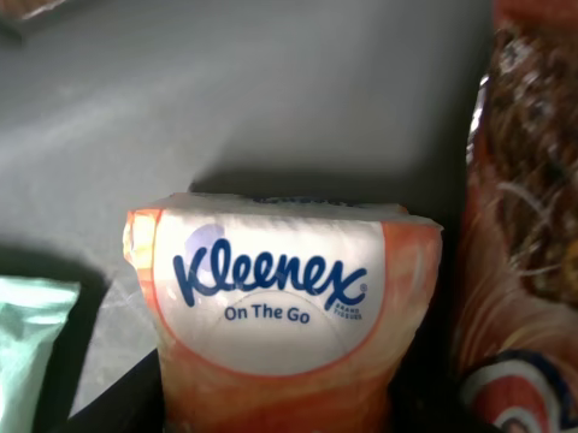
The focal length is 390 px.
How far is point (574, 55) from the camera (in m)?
0.07
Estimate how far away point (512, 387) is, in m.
0.08
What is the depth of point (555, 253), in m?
0.07
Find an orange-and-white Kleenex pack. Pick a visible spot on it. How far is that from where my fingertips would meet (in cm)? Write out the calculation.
Where the fingertips would meet: at (271, 355), depth ~ 9.5 cm
Orange-and-white Kleenex pack: at (287, 280), depth ~ 6.4 cm
Forward = object depth - fingertip depth = 6.4 - 9.5 = -3.1 cm
Right of the fingertips ~ 0.3 cm
Down from the fingertips ~ -2.3 cm
Total distance = sqrt(forward**2 + right**2 + down**2) = sqrt((-3.1)**2 + 0.3**2 + (-2.3)**2) = 3.9 cm
